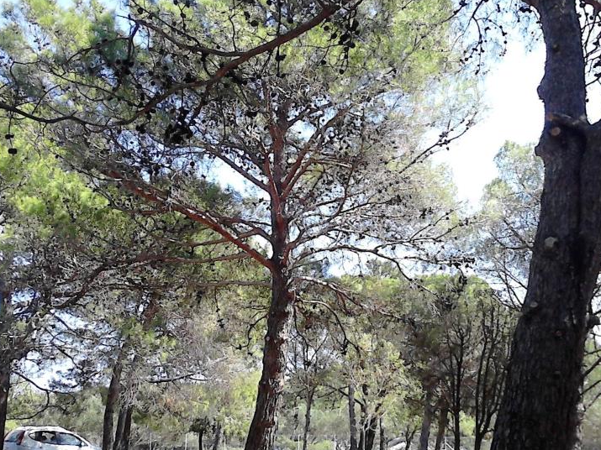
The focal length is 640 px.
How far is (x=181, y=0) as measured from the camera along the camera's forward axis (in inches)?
274

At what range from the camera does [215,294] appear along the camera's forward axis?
32.7 ft

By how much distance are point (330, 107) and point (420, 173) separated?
2210 millimetres

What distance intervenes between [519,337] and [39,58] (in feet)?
19.4

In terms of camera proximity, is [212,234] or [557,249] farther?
[212,234]

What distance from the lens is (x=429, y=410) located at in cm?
2067

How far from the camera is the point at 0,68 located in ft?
17.3

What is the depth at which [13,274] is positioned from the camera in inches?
368

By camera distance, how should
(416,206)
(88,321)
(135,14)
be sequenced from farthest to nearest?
(88,321), (416,206), (135,14)

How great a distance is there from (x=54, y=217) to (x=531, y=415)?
24.4 feet

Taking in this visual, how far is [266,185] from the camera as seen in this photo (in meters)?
8.94

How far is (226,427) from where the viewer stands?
2948 cm

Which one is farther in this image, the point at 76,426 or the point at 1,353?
the point at 76,426

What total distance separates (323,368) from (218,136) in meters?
9.92

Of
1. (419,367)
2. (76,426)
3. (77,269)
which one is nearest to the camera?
(77,269)

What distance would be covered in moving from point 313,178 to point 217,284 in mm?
2351

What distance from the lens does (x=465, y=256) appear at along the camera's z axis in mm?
8790

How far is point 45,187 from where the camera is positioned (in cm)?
943

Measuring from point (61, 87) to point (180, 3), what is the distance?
2919mm

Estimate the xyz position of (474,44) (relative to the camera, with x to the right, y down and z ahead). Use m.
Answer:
(1.54, -1.60, 5.64)

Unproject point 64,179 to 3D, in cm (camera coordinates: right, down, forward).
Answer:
(-350, -68, 952)

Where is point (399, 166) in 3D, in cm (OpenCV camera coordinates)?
(143, -85, 930)

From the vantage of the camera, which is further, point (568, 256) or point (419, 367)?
point (419, 367)
